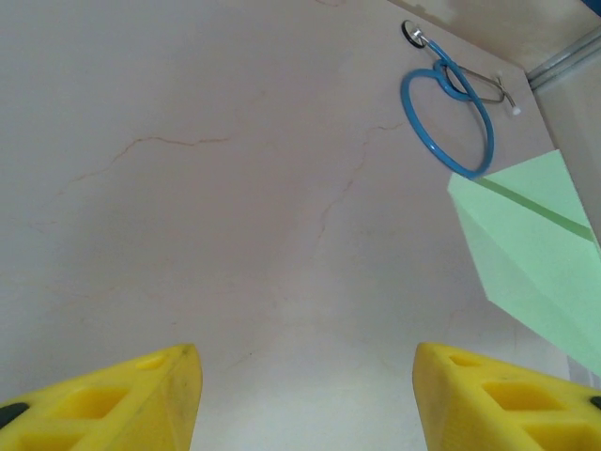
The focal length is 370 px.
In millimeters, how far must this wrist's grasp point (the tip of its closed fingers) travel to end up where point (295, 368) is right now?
180

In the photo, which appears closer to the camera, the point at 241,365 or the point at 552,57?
the point at 241,365

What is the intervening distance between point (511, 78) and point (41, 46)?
0.715 metres

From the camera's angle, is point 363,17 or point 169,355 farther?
point 363,17

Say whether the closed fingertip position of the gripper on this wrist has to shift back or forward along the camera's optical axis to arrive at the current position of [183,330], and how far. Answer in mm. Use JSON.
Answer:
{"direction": "forward", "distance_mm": 137}

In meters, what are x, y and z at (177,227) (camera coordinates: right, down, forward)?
(-0.084, 0.002, 0.252)

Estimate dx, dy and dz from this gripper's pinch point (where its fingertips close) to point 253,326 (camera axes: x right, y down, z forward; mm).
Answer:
(-35, 35, 162)

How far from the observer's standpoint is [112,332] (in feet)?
0.690

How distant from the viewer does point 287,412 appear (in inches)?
9.71

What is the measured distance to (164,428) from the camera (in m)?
0.072

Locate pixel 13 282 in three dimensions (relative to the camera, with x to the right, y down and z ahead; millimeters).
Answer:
(-153, 31, 195)

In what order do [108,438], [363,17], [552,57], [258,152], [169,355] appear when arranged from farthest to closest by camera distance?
1. [552,57]
2. [363,17]
3. [258,152]
4. [169,355]
5. [108,438]

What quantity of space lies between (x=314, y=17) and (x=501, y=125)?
1.152 feet

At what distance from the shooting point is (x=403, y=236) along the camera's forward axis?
0.368 meters

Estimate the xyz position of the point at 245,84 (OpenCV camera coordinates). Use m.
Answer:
(-0.049, -0.125, 0.328)

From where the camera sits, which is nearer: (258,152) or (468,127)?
(258,152)

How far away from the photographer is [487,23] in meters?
0.602

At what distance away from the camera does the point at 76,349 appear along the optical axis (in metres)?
0.199

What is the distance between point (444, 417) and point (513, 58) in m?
0.806

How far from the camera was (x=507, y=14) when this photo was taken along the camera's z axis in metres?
0.590

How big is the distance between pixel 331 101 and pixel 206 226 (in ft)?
0.656

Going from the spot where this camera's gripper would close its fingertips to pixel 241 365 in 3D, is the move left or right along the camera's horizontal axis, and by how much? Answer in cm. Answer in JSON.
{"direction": "left", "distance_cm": 4.0}

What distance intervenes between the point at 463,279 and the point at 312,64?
0.916 ft

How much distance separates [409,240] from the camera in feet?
1.220

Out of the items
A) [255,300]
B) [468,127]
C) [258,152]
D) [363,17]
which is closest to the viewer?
[255,300]

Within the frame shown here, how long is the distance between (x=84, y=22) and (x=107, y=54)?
29mm

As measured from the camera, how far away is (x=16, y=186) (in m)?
0.210
